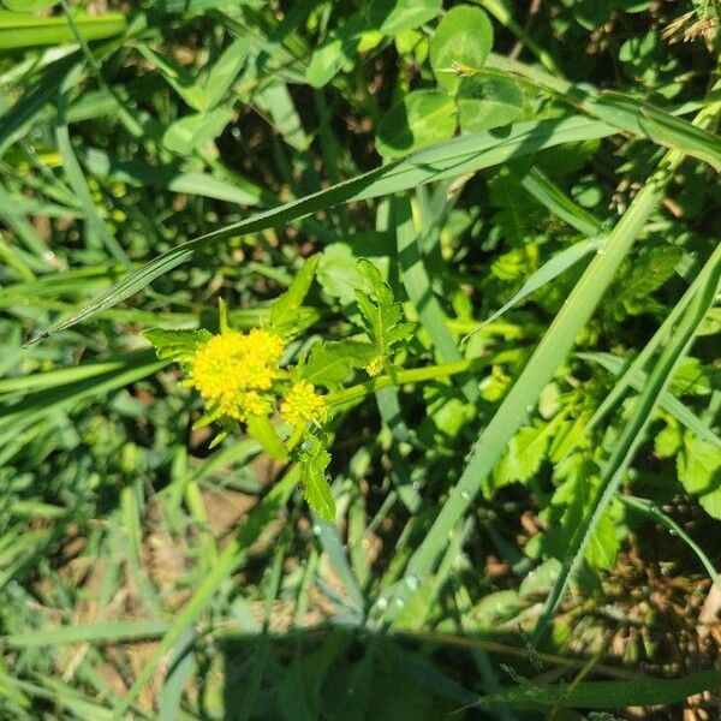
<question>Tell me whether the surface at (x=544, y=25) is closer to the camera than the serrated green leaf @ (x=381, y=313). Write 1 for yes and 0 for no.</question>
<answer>0</answer>
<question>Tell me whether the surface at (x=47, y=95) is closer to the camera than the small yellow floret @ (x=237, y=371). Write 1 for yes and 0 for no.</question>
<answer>0</answer>
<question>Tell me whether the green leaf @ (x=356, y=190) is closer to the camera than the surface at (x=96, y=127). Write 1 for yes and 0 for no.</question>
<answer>1</answer>
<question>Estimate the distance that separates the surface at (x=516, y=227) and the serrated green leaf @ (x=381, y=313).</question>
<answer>8.2 centimeters.</answer>
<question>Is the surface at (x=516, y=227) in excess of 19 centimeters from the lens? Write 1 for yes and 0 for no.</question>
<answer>1</answer>
